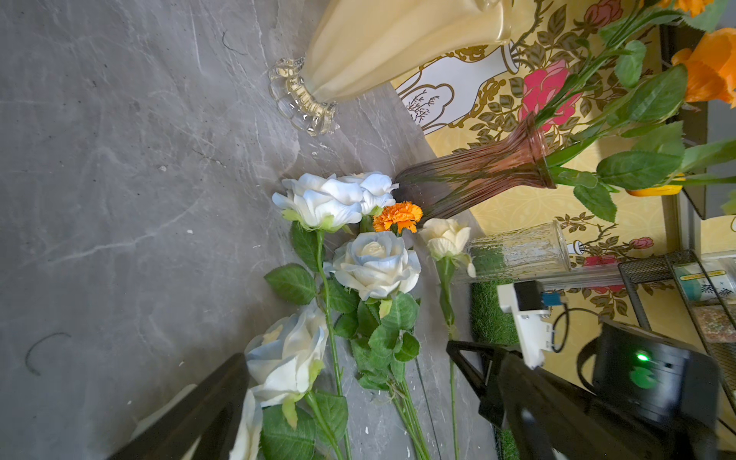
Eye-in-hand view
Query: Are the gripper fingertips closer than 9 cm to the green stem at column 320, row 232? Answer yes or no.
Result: no
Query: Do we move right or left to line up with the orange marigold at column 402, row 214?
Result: The orange marigold at column 402, row 214 is positioned to the gripper's right.
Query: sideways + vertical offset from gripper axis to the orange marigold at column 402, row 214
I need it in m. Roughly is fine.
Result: To center the orange marigold at column 402, row 214 on the tool axis, the gripper moves 0.04 m to the right and 0.06 m down.
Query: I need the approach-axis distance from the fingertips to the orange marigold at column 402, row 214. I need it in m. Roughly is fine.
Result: The forward distance from the fingertips along the gripper's axis to the orange marigold at column 402, row 214 is 0.25 m.
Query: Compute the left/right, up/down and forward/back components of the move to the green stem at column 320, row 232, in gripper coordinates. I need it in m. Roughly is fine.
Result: Measured from the fingertips in the gripper's frame, the green stem at column 320, row 232 lies 0.05 m to the left, 0.04 m down and 0.18 m forward.
